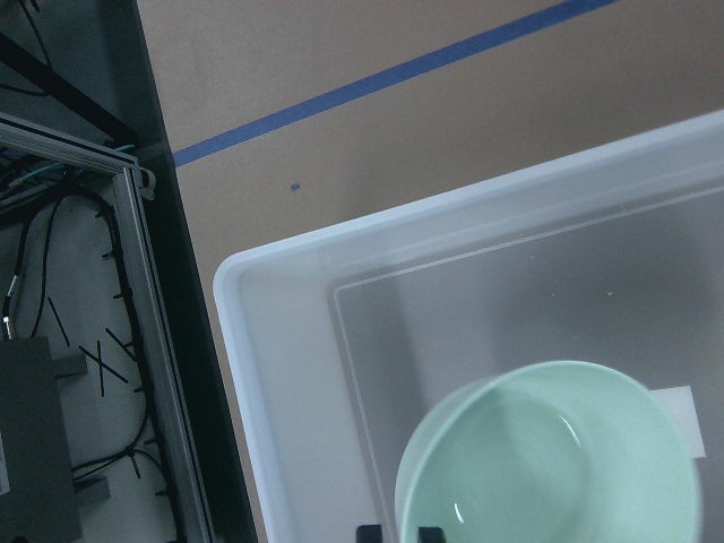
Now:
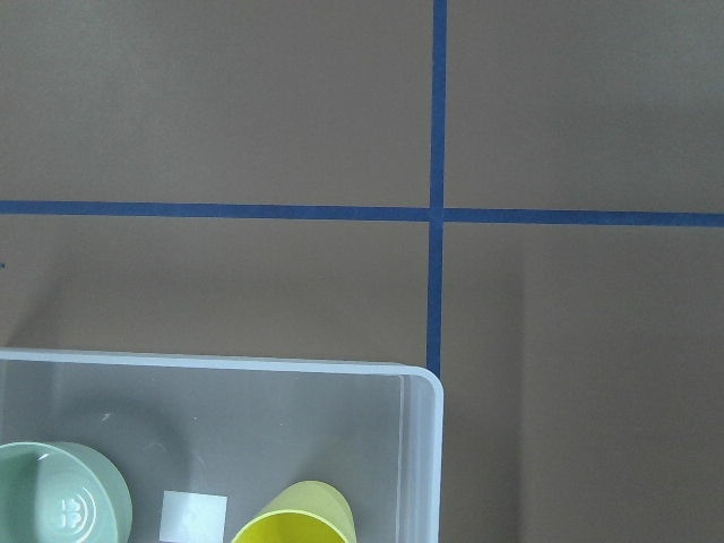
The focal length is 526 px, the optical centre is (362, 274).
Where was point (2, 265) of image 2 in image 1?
[296, 185]
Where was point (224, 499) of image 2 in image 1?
[688, 389]
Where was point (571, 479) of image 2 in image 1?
out of view
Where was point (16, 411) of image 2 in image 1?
[367, 349]
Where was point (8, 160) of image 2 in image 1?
[264, 66]
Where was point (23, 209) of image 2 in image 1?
[298, 114]
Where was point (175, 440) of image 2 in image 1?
[589, 328]
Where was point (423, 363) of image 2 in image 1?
out of view
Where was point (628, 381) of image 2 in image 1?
out of view
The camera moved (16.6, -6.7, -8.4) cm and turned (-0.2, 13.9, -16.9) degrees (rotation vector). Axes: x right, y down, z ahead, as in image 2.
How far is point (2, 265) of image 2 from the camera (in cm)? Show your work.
Match in image 1: (296, 185)
Lens distortion: small
Corrected for the turn = (296, 185) rotated by (0.2, -13.9, 16.9) degrees = (193, 142)
Disparity in x = 193 − 2 = 191 px
Pixels from centre = 193 − 362 = -169 px
Depth = (focal length × move right − pixels from centre × move ahead) / disparity = (526 × 16.6 − (-169) × (-8.4)) / 191 = (8731.6 − 1419.6) / 191 = 7312 / 191 = 38.3 cm
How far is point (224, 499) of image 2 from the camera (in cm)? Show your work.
Match in image 1: (688, 389)
Lens distortion: small
Corrected for the turn = (688, 389) rotated by (0.2, -13.9, 16.9) degrees = (493, 439)
Disparity in x = 493 − 224 = 269 px
Pixels from centre = 493 − 362 = 131 px
Depth = (focal length × move right − pixels from centre × move ahead) / disparity = (526 × 16.6 − 131 × (-8.4)) / 269 = (8731.6 − (-1100.4)) / 269 = 9832 / 269 = 36.6 cm
